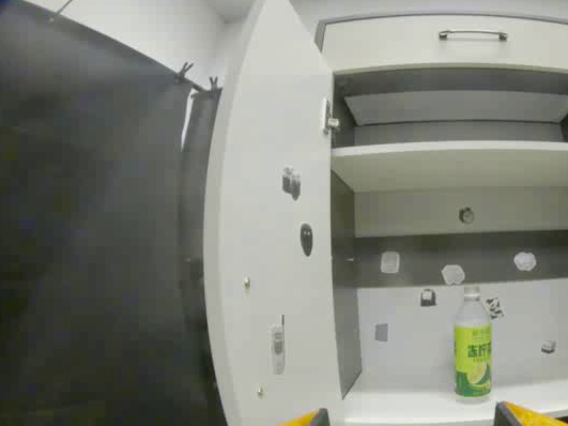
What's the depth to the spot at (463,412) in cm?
36.6cm

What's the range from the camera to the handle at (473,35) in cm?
44.0cm

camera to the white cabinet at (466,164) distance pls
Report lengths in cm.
50.6cm

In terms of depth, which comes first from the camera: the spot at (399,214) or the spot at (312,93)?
The spot at (312,93)

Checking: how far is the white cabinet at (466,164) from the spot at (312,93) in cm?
29.0cm

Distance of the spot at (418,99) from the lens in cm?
58.7cm

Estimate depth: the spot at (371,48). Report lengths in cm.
49.9cm

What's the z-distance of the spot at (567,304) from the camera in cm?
51.3cm

